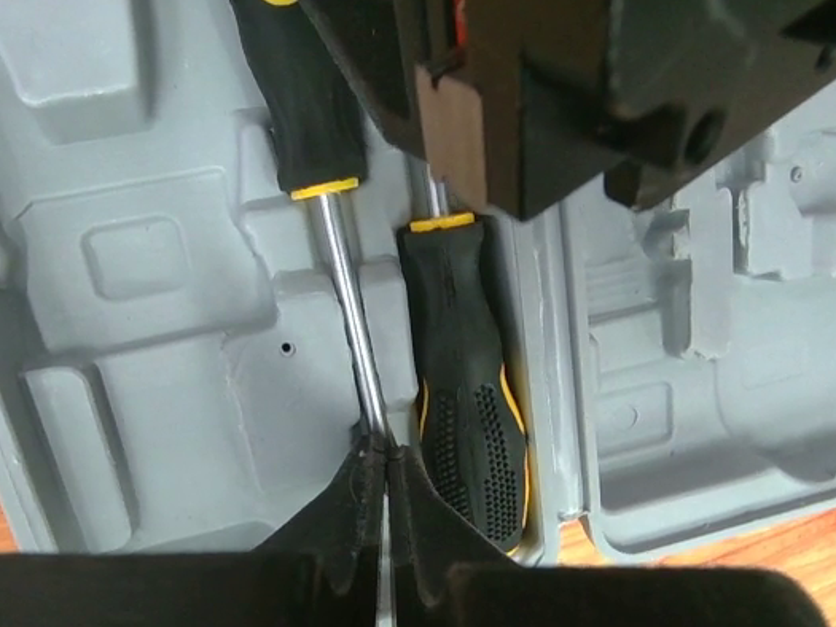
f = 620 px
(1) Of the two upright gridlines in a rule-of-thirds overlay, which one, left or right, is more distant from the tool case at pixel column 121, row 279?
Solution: Right
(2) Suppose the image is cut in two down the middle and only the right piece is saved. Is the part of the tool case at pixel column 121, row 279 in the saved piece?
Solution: No
